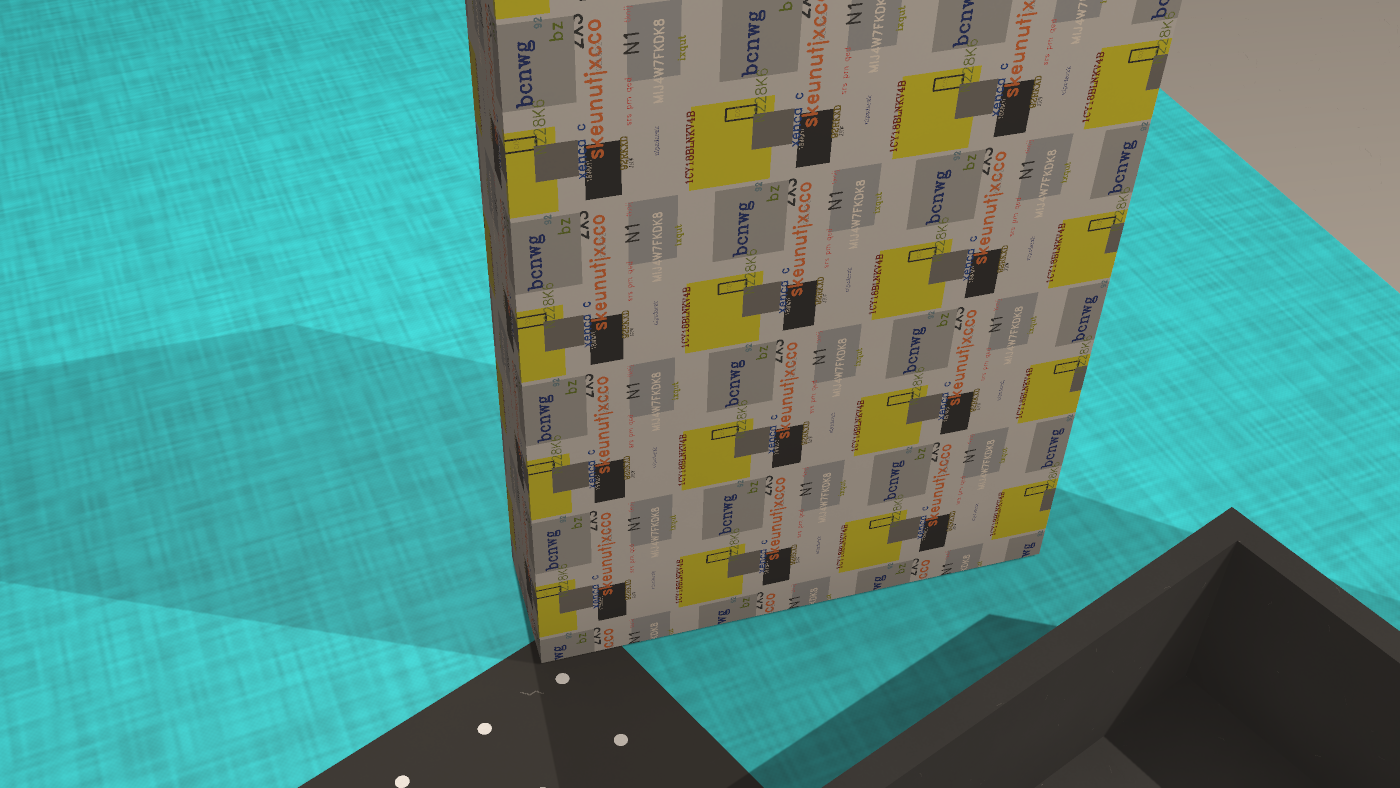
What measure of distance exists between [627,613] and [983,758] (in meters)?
0.140

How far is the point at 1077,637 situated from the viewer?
1.603 feet

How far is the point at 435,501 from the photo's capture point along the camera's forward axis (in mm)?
625

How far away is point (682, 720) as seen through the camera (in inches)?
21.76

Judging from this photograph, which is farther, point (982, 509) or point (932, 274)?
point (982, 509)

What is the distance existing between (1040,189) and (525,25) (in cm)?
17.3

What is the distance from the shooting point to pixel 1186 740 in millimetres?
548

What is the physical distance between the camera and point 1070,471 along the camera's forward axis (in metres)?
0.646

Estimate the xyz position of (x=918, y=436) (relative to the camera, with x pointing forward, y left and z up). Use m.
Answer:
(0.544, -0.075, -0.014)

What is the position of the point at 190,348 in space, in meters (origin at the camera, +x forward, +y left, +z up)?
(0.687, 0.219, 0.020)

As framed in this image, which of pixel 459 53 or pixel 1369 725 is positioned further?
pixel 459 53

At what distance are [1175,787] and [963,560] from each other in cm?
11.3

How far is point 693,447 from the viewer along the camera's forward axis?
515mm

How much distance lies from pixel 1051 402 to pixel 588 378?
0.561 feet

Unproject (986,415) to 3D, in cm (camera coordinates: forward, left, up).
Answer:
(54.7, -9.8, -0.7)

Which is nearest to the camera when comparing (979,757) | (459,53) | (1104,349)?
(979,757)

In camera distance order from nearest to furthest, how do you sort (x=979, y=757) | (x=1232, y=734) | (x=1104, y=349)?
(x=979, y=757), (x=1232, y=734), (x=1104, y=349)

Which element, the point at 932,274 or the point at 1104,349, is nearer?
the point at 932,274

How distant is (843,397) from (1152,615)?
4.73 inches

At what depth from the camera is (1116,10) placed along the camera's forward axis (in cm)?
44.5

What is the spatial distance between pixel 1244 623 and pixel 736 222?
226 mm

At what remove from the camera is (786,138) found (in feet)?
1.450

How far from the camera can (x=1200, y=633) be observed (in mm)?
551
